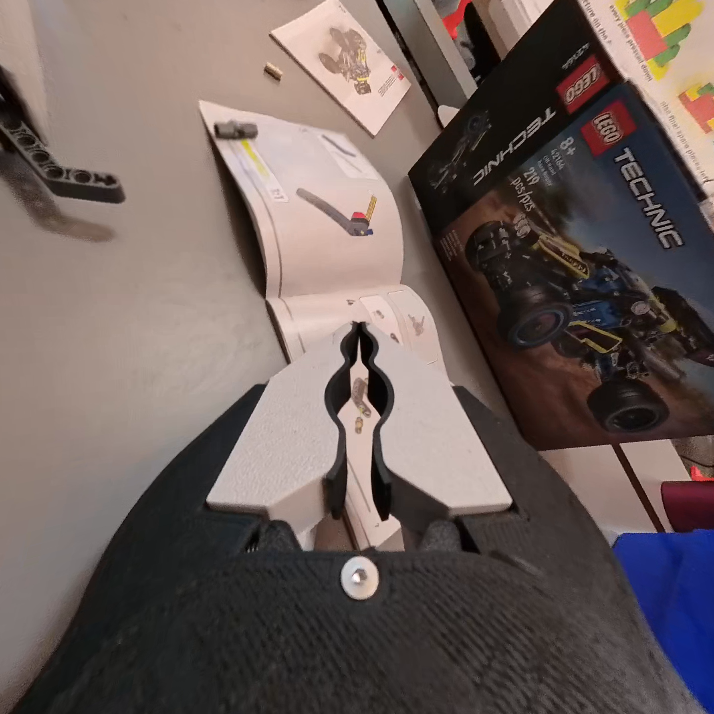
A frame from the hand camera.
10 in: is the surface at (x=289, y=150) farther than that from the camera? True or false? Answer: false
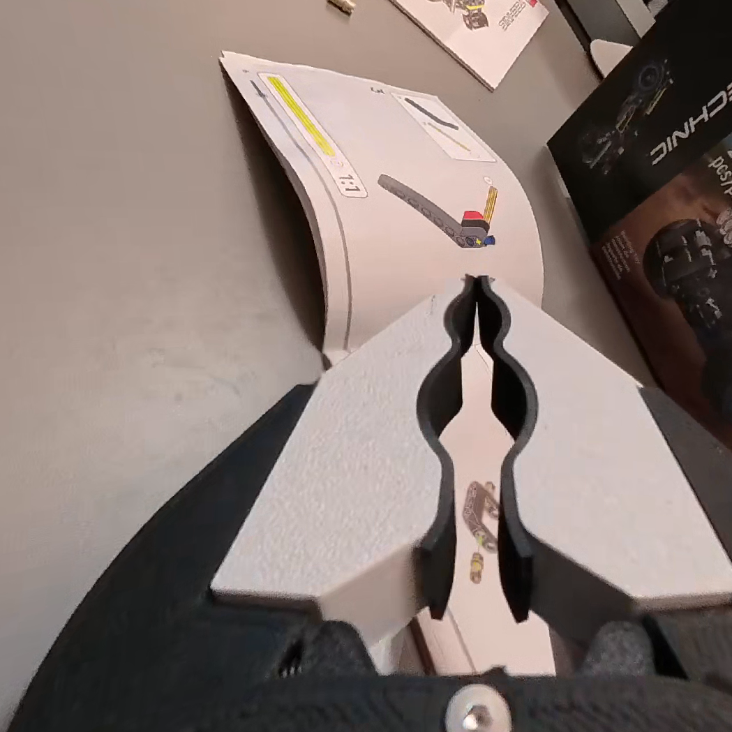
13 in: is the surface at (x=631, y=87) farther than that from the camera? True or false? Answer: false
